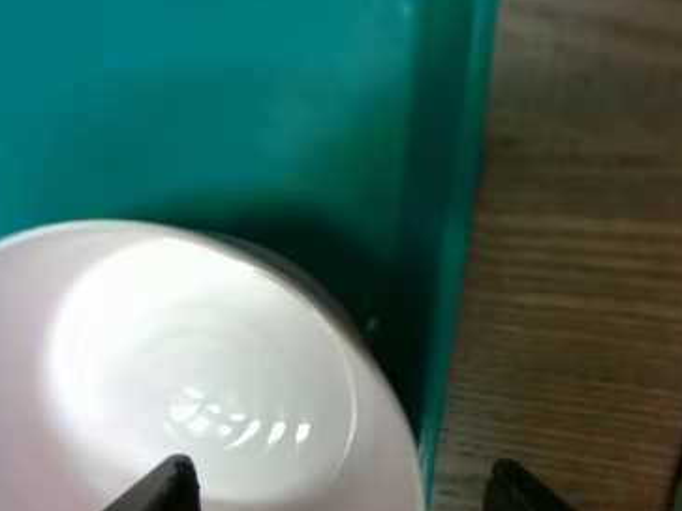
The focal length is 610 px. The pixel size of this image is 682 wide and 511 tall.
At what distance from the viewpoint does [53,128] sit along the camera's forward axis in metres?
0.160

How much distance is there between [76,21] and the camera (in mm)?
154

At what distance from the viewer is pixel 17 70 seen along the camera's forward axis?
15.8 centimetres

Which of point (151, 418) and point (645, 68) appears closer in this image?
point (645, 68)

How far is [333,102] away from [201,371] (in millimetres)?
78

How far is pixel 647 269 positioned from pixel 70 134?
15.3 cm

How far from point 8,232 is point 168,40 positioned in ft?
0.231

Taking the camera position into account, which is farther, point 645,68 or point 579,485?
point 579,485

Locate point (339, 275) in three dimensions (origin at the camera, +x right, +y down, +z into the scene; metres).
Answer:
(0.000, 0.005, 0.161)

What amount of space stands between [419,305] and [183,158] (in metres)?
0.072

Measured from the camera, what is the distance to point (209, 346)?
162mm

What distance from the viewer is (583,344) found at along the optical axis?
6.28 inches

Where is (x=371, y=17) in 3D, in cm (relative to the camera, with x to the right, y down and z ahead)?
(0.7, -5.6, 14.6)

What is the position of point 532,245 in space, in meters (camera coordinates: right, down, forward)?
(0.049, -0.003, 0.155)

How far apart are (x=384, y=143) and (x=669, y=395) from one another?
0.329ft

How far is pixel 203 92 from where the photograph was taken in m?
0.154

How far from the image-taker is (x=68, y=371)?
0.165m

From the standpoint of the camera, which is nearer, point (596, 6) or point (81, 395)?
point (596, 6)

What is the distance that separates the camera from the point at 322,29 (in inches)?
5.81

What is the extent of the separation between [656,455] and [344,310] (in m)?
0.094

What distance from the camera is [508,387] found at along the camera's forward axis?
0.164m
